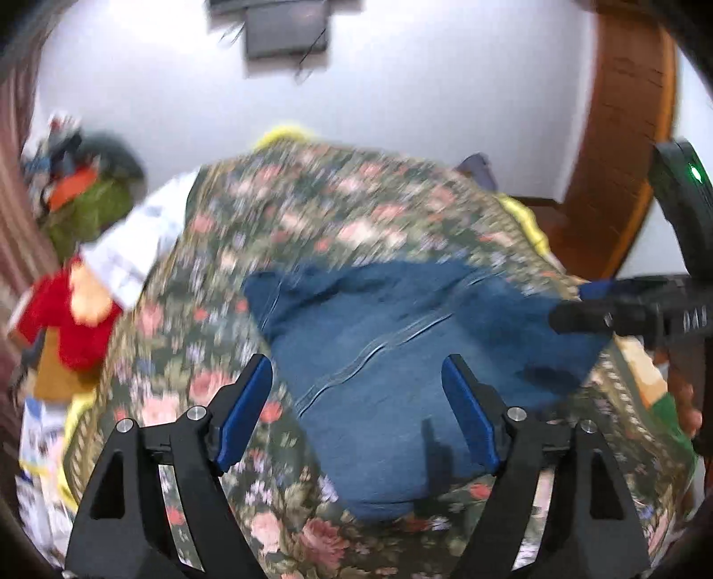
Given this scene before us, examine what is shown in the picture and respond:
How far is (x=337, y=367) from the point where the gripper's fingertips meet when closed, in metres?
0.128

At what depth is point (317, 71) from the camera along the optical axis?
104.2cm

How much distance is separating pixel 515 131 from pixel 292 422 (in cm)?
200.2

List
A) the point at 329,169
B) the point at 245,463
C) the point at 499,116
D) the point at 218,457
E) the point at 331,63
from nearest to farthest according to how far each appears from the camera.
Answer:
the point at 218,457, the point at 245,463, the point at 329,169, the point at 331,63, the point at 499,116

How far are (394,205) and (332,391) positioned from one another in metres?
0.342

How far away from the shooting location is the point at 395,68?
1.078m

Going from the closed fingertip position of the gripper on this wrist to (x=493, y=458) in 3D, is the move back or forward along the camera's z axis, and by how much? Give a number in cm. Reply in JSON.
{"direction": "back", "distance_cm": 7.0}

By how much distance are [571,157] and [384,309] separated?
7.735ft

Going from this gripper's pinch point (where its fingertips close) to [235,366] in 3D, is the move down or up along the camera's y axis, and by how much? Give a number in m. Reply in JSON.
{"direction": "down", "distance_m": 0.069}

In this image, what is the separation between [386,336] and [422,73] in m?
1.499

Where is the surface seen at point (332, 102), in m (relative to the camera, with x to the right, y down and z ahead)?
(-0.128, -0.948, 1.176)

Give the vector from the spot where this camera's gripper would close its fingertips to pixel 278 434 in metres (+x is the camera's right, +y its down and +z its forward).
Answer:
(-0.090, 0.135, 0.142)

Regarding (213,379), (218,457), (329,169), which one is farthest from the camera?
(329,169)

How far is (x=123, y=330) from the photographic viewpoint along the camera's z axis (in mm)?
291

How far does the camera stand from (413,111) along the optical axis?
1272mm

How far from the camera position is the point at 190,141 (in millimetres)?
1121

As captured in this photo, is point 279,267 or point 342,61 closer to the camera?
point 279,267

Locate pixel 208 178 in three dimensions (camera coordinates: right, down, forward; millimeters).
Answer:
(-391, -284, 605)

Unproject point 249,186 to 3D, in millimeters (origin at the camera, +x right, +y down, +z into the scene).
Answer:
(-253, -236, 578)

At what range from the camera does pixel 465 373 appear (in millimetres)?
100

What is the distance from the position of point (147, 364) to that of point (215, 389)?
102 mm

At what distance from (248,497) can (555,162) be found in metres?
2.513

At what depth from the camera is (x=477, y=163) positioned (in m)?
1.394

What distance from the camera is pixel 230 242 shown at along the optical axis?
0.472 meters

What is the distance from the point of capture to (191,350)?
31.4 centimetres

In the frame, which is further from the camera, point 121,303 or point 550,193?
point 550,193

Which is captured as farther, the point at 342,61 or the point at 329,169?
the point at 342,61
